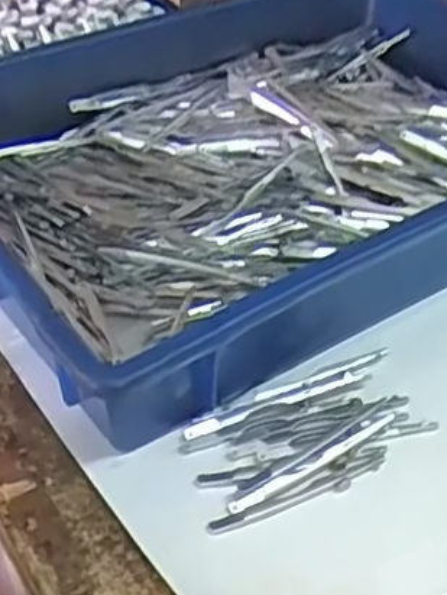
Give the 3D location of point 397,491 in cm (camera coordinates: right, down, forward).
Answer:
(8.9, 9.9, 41.3)

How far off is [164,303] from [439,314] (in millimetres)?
171

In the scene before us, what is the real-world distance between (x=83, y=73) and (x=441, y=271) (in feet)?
0.89

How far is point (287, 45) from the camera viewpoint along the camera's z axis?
669 millimetres

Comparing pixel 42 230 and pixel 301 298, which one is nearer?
pixel 301 298

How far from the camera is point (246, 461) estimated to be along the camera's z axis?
1.391 feet

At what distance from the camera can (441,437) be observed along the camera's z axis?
442mm

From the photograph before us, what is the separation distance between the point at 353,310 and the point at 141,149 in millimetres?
198

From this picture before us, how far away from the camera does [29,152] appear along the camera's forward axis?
0.60m

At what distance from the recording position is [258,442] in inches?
17.01

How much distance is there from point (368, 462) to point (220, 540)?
0.09 meters

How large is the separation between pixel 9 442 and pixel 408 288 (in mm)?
249

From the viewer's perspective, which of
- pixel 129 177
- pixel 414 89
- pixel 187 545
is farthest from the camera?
pixel 414 89

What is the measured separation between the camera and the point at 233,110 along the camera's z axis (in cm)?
60.1

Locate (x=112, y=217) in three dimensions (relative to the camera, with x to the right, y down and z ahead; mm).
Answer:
(-70, -48, 548)

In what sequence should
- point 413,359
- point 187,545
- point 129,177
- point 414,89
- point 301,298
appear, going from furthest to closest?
point 414,89, point 129,177, point 413,359, point 301,298, point 187,545

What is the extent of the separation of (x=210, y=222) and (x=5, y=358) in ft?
0.51

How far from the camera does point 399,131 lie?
0.58 metres

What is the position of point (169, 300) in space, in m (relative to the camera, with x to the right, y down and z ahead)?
(-0.031, 0.003, 0.494)

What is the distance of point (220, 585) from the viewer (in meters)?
0.37

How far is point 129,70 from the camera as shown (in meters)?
0.61

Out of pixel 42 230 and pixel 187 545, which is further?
pixel 42 230
